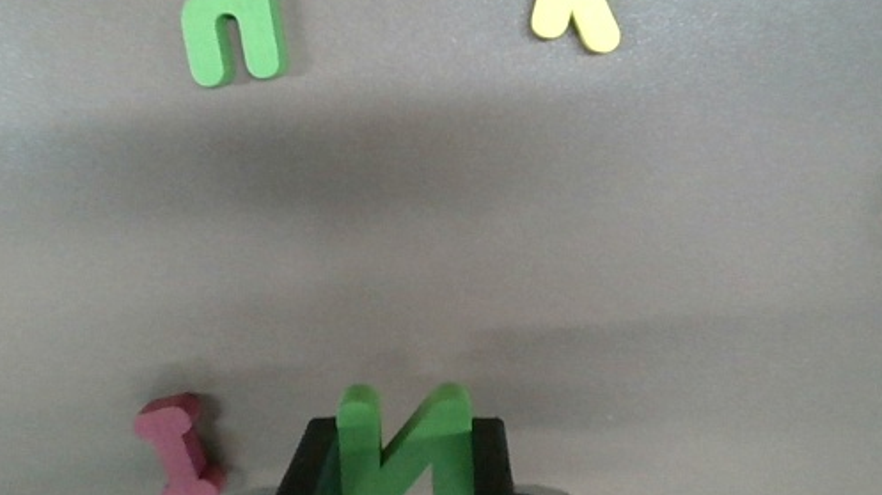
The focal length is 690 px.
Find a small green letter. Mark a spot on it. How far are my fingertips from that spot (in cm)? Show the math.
Where the fingertips would meet: at (405, 453), depth ≈ 16.4 cm
Small green letter: at (247, 0), depth ≈ 16.9 cm
Forward = object depth − fingertip depth = 16.9 − 16.4 = 0.5 cm
Right of the fingertips ≈ -3.9 cm
Down from the fingertips ≈ -11.0 cm
Distance = √(forward² + right² + down²) = √(0.5² + (-3.9)² + (-11.0)²) = 11.7 cm
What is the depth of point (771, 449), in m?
0.194
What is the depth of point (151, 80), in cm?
18.1
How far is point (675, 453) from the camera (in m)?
0.195
